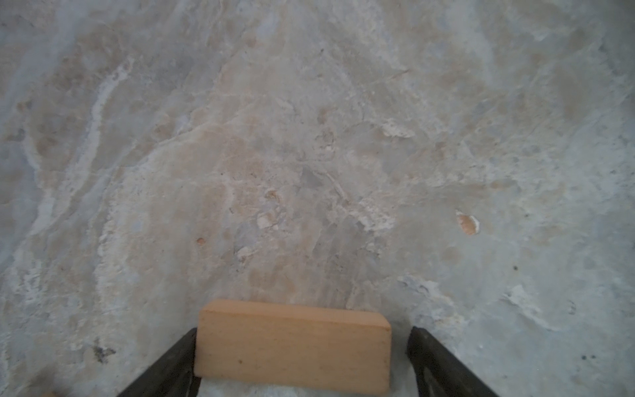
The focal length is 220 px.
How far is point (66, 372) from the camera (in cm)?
10.2
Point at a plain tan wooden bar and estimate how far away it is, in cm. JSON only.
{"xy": [292, 345], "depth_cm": 8.1}
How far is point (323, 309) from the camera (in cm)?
9.5
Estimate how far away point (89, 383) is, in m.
0.101
